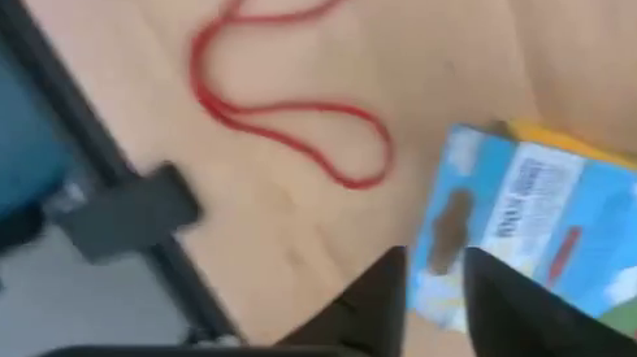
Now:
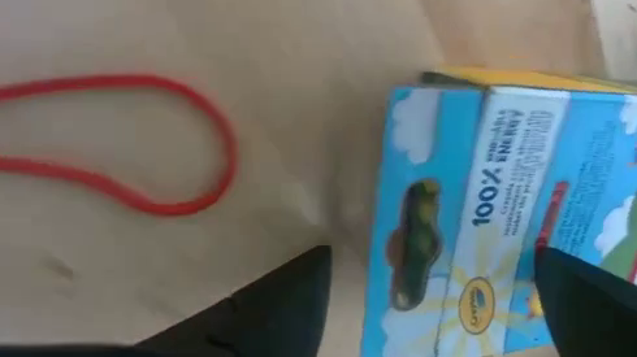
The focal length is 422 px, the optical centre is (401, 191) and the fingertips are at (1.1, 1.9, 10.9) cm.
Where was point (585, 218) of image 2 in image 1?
[597, 265]
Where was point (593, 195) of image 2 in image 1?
[606, 248]
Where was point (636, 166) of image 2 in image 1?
out of view
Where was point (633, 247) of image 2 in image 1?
out of view
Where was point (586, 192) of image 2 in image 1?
[600, 243]
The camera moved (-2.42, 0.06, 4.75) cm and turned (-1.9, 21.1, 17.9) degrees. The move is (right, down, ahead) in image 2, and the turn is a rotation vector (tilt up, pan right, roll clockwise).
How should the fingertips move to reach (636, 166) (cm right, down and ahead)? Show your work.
Match in image 1: out of view, so can't triangulate
Depth by eye: about 9.9 cm
Right of the camera = (x - centre x) * depth / focal length = (636 - 401) * 9.9 / 422 = 5.5 cm
Down from the camera = (y - centre y) * depth / focal length = (166 - 191) * 9.9 / 422 = -0.6 cm
Offset = (right, down, depth) - fingertips = (5.5, -0.6, 9.9) - (1.1, 1.9, 10.9) = (4.4, -2.5, -1.0) cm
Is that point where the fingertips would close? no
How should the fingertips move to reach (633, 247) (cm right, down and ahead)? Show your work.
Match in image 1: out of view, so can't triangulate
Depth by eye: about 11.1 cm
Right of the camera = (x - centre x) * depth / focal length = (633 - 401) * 11.1 / 422 = 6.1 cm
Down from the camera = (y - centre y) * depth / focal length = (247 - 191) * 11.1 / 422 = 1.5 cm
Offset = (right, down, depth) - fingertips = (6.1, 1.5, 11.1) - (1.1, 1.9, 10.9) = (5.0, -0.4, 0.2) cm
Is that point where the fingertips would close? no
